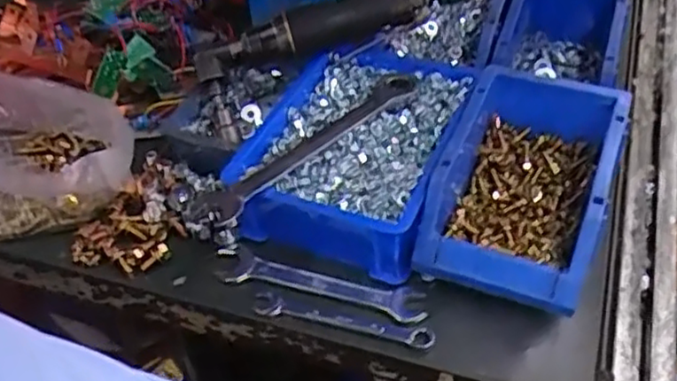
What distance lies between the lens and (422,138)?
21.60 inches

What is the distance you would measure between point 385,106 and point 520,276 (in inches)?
7.03

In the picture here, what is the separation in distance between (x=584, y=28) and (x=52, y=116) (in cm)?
51.8

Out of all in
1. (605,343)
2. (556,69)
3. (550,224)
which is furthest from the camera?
(556,69)

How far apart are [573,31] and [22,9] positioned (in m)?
0.551

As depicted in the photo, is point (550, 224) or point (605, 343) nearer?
point (605, 343)

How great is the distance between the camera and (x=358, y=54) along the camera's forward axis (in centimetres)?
60.2

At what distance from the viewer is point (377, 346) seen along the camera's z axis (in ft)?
1.534

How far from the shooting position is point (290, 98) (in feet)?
1.892

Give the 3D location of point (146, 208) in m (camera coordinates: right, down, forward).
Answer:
(-0.153, 0.014, 0.555)

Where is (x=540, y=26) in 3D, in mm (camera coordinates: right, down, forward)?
(198, -161, 681)

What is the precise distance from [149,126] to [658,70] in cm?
48.7

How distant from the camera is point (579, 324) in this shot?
0.466 m

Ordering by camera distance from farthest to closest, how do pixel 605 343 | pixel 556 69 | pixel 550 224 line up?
pixel 556 69, pixel 550 224, pixel 605 343

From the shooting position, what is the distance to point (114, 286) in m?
0.507

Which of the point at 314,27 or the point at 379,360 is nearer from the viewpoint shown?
the point at 379,360

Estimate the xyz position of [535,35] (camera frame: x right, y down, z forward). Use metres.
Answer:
(0.191, -0.150, 0.675)

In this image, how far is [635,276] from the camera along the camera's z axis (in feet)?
1.676

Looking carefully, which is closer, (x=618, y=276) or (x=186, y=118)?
(x=618, y=276)

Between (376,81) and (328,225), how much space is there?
0.138 metres

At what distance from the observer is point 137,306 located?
0.514m

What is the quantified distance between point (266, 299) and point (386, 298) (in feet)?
0.281

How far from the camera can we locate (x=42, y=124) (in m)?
0.579
